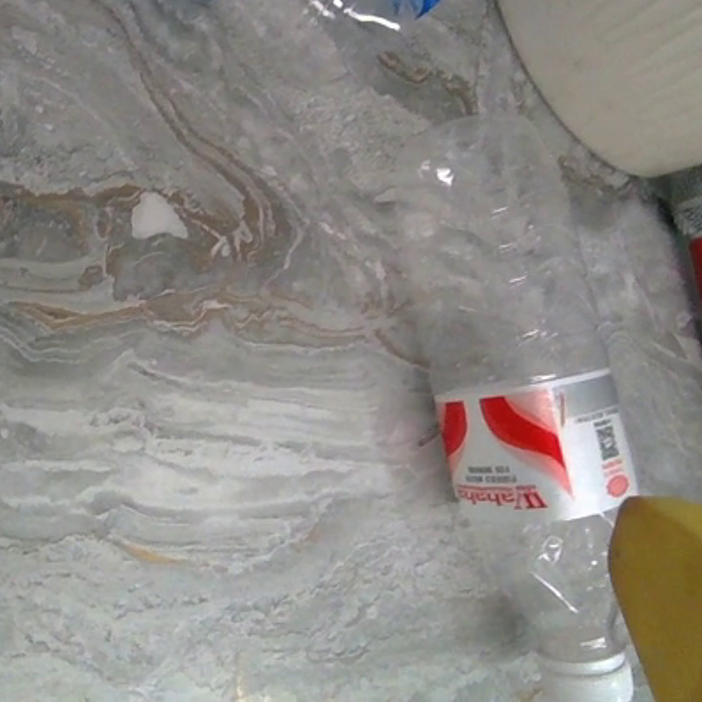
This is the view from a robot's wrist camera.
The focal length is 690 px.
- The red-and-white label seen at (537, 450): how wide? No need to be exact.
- Approximately 6 cm.
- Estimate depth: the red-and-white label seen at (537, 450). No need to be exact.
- It's roughly 24 cm from the lens.
